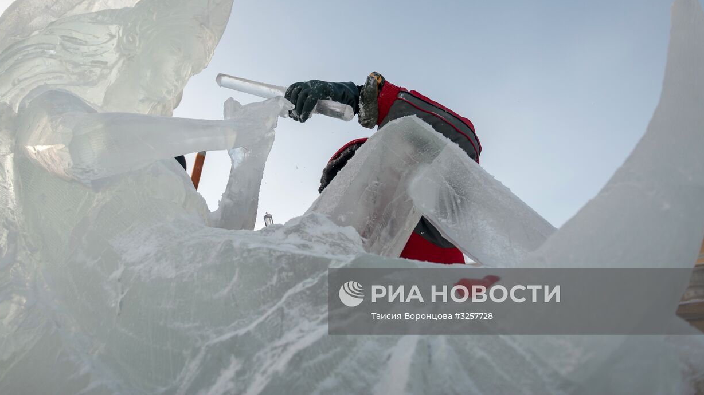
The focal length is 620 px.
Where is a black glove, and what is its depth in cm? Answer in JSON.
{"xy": [320, 92], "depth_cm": 146.8}
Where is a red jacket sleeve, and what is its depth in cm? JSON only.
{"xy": [418, 106], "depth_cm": 153.9}
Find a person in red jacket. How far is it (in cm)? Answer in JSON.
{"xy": [379, 114], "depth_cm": 159.2}
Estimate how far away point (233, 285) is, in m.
0.844
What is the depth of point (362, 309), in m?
0.782
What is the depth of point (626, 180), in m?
0.720
